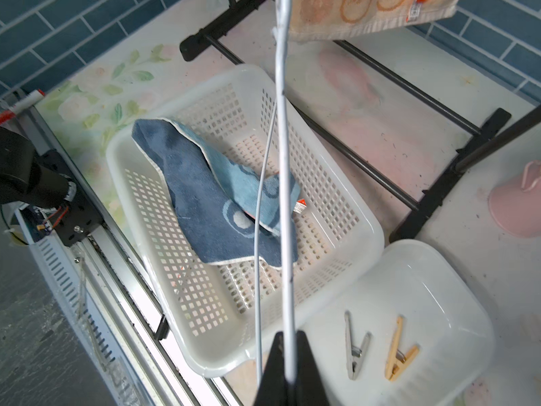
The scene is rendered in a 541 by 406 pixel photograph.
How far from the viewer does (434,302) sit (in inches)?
12.52

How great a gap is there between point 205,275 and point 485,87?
2.062 feet

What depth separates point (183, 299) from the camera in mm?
294

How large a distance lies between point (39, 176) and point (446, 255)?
66.3 centimetres

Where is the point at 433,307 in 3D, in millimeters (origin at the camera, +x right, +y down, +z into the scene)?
(243, 145, 319)

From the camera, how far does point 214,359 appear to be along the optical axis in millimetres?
257

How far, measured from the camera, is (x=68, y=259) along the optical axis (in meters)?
0.42

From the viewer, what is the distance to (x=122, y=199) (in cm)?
33.0

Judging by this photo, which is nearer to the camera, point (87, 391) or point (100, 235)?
point (87, 391)

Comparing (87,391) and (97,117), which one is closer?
(87,391)

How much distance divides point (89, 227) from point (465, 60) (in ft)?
2.68

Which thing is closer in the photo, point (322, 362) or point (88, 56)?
point (322, 362)

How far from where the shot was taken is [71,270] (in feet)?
1.36

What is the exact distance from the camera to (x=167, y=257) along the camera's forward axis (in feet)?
1.05

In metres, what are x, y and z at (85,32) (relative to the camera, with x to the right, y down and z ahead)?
(-0.435, -0.374, 0.582)

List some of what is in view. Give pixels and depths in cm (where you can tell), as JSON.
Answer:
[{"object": "bare white wire hanger", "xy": [282, 176]}, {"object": "white perforated plastic basket", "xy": [231, 294], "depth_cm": 36.7}]

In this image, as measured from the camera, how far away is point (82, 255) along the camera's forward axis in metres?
0.42

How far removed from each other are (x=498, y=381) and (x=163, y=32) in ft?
2.94
